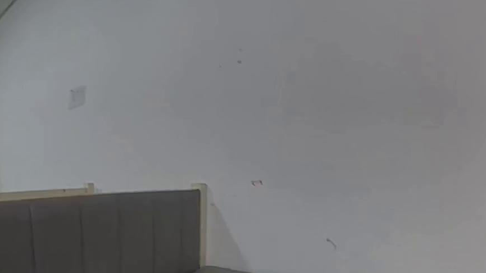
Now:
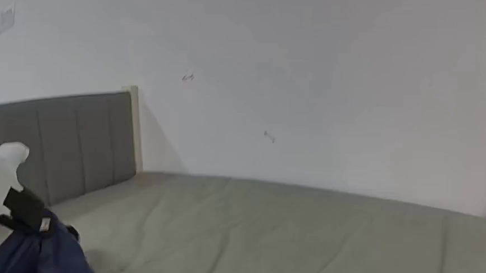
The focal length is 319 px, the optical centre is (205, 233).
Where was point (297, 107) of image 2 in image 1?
[358, 216]
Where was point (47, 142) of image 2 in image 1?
[124, 233]
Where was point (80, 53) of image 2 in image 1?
[149, 142]
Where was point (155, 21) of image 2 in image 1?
[226, 122]
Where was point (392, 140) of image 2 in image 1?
[443, 247]
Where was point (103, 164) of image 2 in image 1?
[172, 258]
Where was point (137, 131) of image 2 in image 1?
[203, 226]
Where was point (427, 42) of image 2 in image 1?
[477, 152]
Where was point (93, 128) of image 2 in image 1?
[166, 223]
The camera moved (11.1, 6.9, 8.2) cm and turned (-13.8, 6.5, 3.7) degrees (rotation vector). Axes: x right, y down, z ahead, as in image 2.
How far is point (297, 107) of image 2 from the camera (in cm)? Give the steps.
In image 1: (358, 216)
Lens distortion: too large to triangulate
Depth by eye ~ 101.0 cm
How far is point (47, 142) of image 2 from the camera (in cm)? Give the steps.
In image 1: (124, 233)
Lens distortion: too large to triangulate
Depth by eye ~ 93.2 cm
